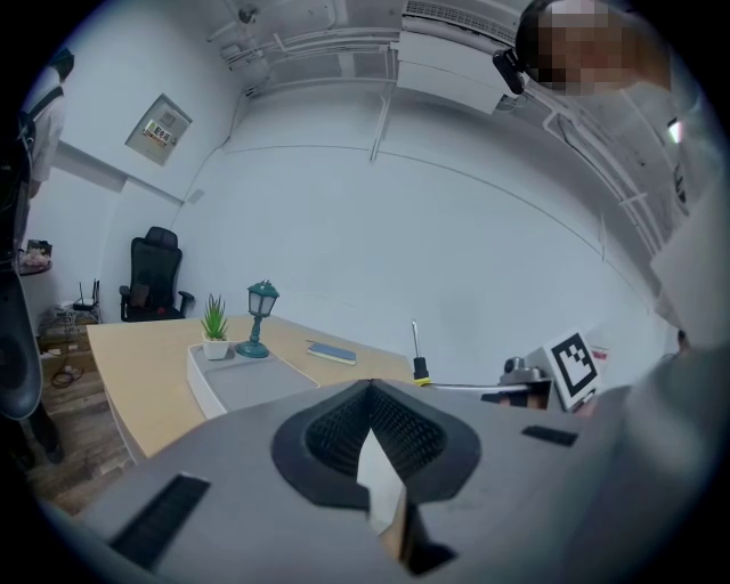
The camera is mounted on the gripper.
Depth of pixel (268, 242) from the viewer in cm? Around 113 cm.
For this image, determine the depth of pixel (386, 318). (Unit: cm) Around 105 cm.
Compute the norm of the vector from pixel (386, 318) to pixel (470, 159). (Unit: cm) Around 144 cm.
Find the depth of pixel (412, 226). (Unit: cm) Around 106 cm.
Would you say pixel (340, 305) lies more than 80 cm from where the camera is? Yes.
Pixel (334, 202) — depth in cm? Around 111 cm.
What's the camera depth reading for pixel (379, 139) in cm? Around 109 cm.
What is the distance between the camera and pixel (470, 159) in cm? Around 107 cm.
